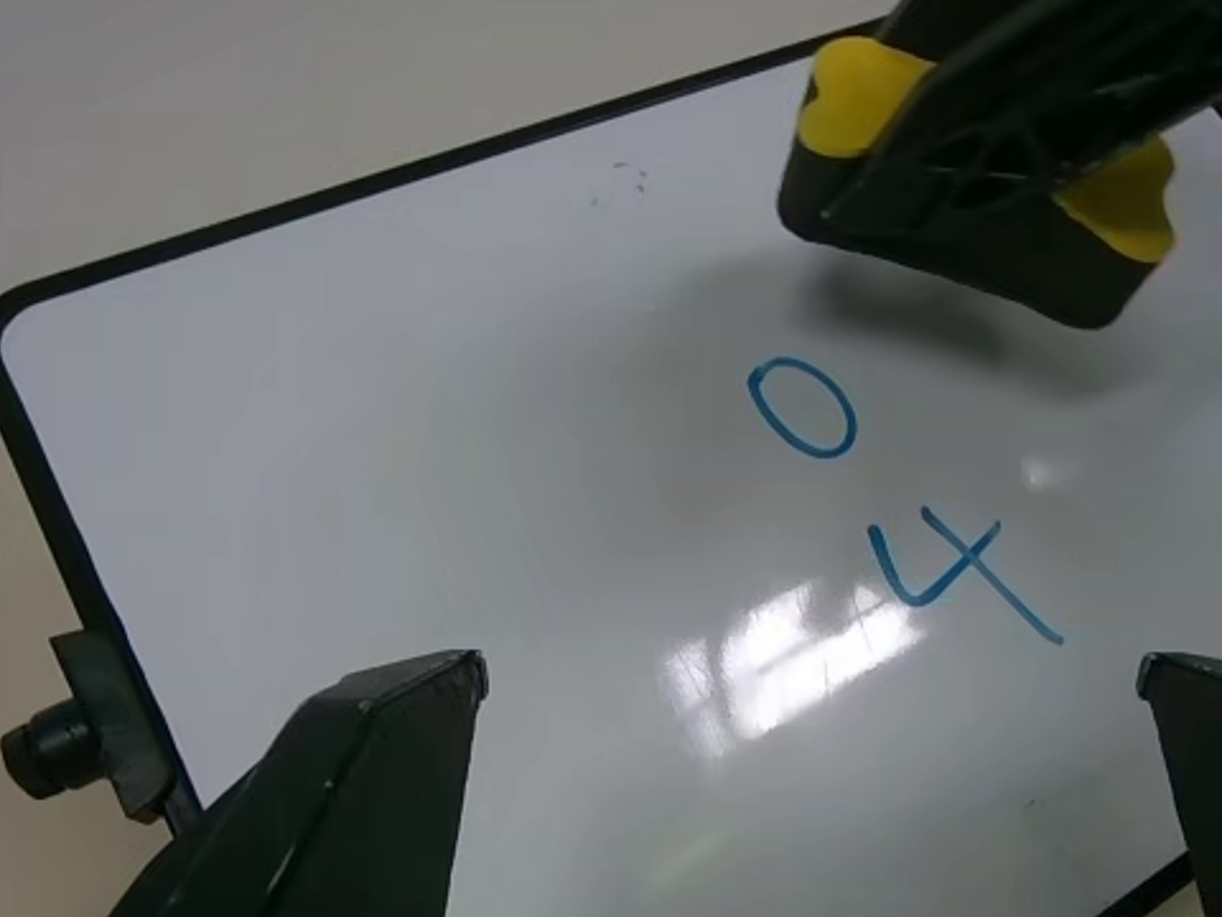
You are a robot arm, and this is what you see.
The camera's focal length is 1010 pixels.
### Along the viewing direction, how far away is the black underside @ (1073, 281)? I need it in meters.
Somewhere near 0.174 meters.

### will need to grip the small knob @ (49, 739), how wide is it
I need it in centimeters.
Probably around 1.4 centimeters.

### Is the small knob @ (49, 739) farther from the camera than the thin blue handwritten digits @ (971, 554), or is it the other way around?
I'd go with the thin blue handwritten digits.

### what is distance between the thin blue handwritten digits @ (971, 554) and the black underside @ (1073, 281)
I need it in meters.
About 0.055 meters.

